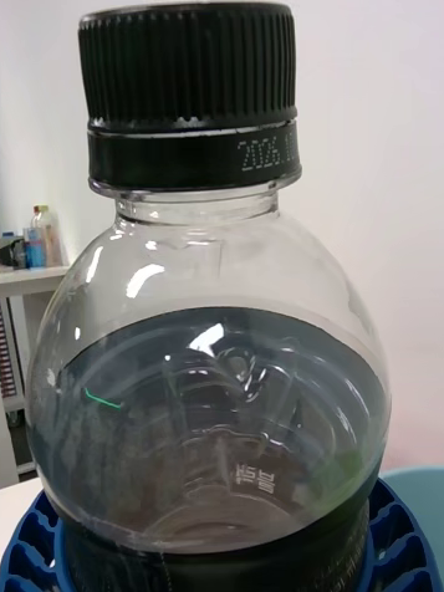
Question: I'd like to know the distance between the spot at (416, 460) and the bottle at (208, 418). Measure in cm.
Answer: about 44.7 cm

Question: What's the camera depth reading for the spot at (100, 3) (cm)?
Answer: about 100.9 cm

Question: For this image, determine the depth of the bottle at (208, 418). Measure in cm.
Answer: about 7.7 cm

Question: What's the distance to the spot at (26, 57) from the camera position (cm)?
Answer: about 166.0 cm

